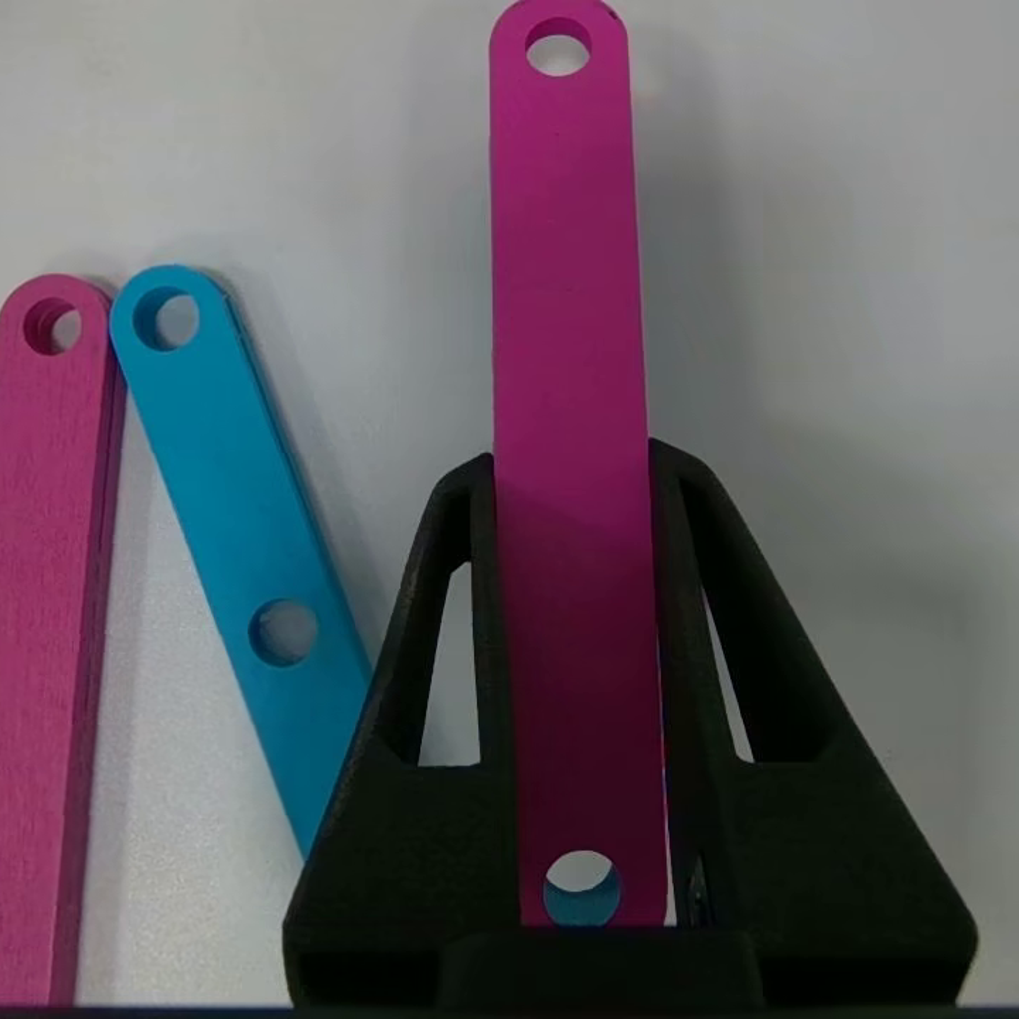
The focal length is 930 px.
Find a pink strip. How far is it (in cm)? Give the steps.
Position in the image: (571, 469)
Edges: (494, 468), (648, 459)
Apparent span = sqrt((648 - 494)**2 + (468 - 459)**2) = 154 px
Physical span ~ 2.0 cm
Distance from the camera = focal length * physical span / apparent span = 930 * 2.0 / 154 = 12.1 cm
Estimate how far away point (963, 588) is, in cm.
13.7
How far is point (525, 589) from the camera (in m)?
0.120
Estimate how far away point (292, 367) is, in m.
0.145
